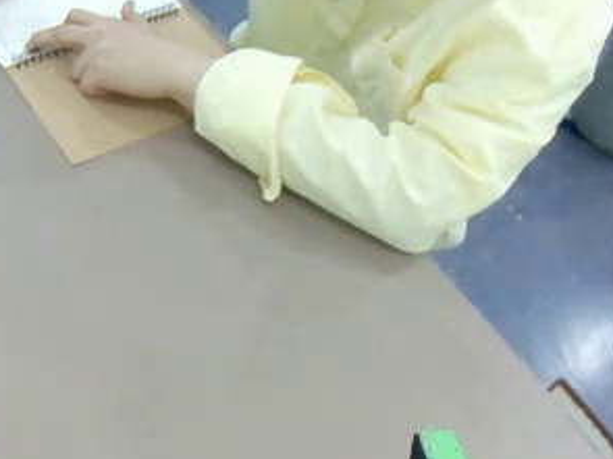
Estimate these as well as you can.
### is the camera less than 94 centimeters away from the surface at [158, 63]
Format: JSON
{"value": true}

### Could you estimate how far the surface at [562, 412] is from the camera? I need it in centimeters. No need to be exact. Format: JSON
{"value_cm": 60}

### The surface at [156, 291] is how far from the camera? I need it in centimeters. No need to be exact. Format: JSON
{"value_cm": 58}

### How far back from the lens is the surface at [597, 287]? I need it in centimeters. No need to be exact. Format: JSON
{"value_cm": 192}

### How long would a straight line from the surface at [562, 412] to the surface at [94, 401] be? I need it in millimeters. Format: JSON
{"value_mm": 380}

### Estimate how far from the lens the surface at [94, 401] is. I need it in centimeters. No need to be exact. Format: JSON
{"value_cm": 51}

